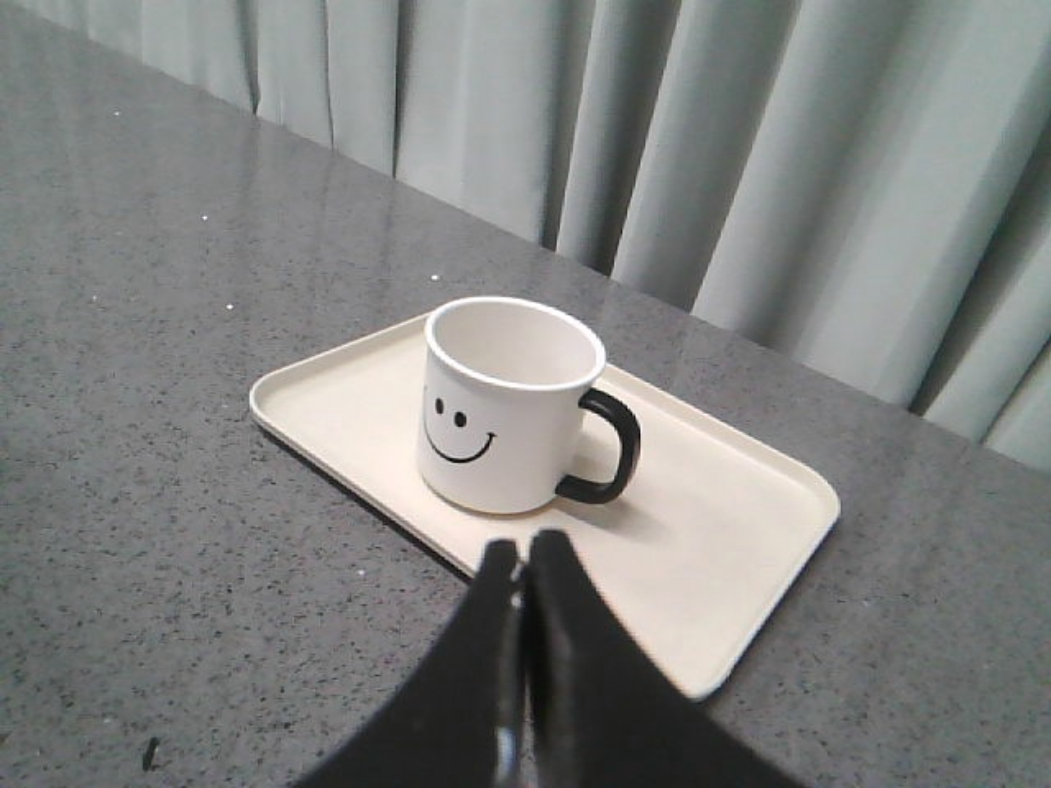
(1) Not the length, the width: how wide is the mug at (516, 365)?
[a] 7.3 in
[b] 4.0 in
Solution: b
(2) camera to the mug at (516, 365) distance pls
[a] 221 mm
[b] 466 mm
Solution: b
